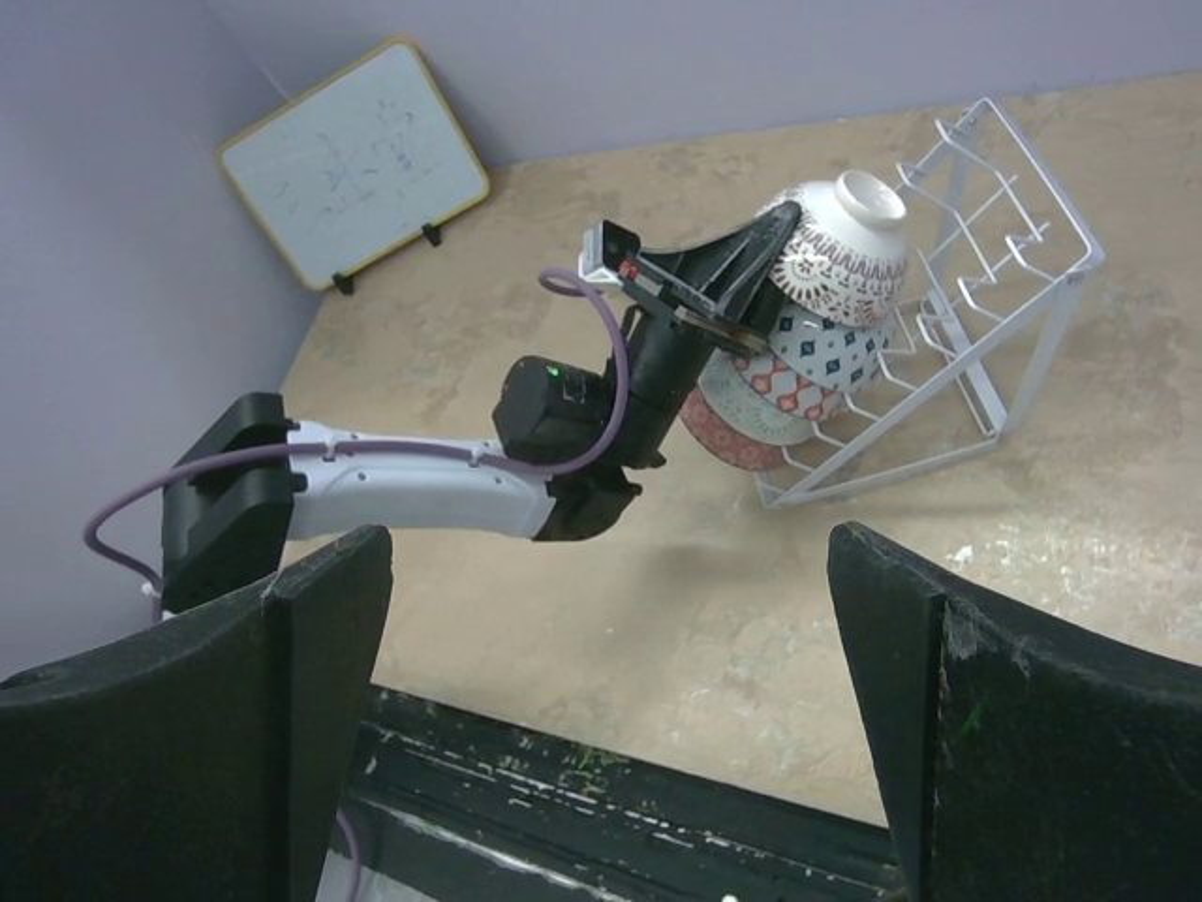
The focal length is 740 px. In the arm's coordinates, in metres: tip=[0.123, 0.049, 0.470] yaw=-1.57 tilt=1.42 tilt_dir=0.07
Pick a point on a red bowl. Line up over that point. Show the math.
Red bowl: pixel (707, 427)
Where the gripper would land: (867, 775)
Error right in the picture ~ -0.072 m
Error up in the picture ~ 0.249 m
Picture right, in the arm's axes = (cos(yaw), sin(yaw)) = (cos(-1.57), sin(-1.57)) = (0.001, -1.000)
Picture up, in the arm's axes = (-sin(yaw), cos(yaw)) = (1.000, 0.001)
Move = error right * picture right + error up * picture up = -0.072 * (0.001, -1.000) + 0.249 * (1.000, 0.001) = (0.249, 0.072) m
New position = tip + move = (0.123, 0.049) + (0.249, 0.072) = (0.372, 0.121) m
Distance to move = sqrt(0.249**2 + 0.072**2) = 0.259 m
Lined up before the move (within 0.02 m)? 0.259 >= 0.02, so no
